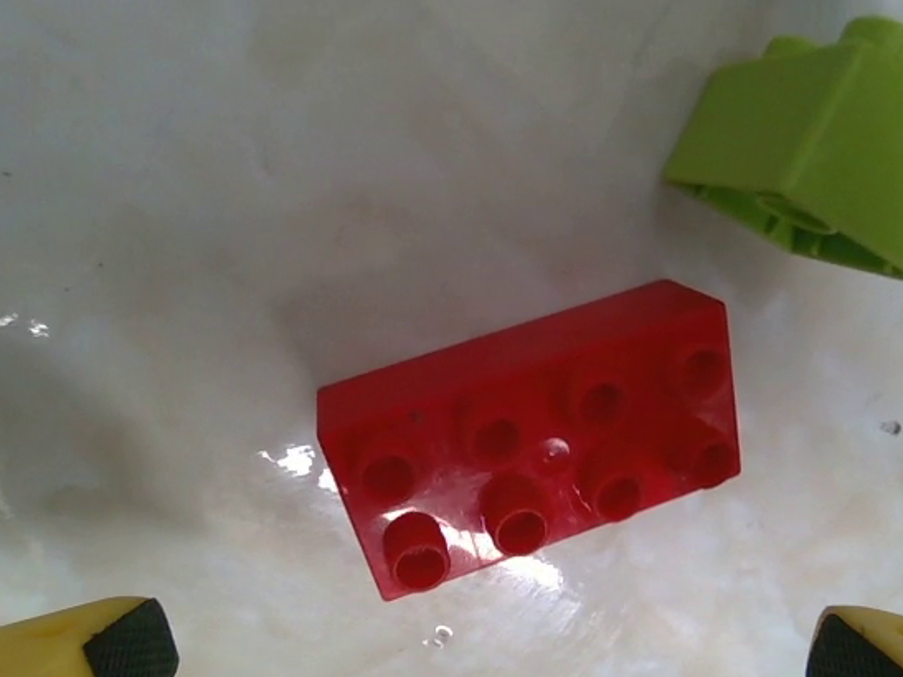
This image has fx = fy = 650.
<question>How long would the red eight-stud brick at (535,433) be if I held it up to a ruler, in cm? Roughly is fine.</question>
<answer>6cm.</answer>
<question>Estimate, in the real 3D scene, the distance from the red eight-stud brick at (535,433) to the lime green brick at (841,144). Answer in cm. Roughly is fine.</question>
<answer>5cm.</answer>
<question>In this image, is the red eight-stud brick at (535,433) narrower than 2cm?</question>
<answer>No.</answer>
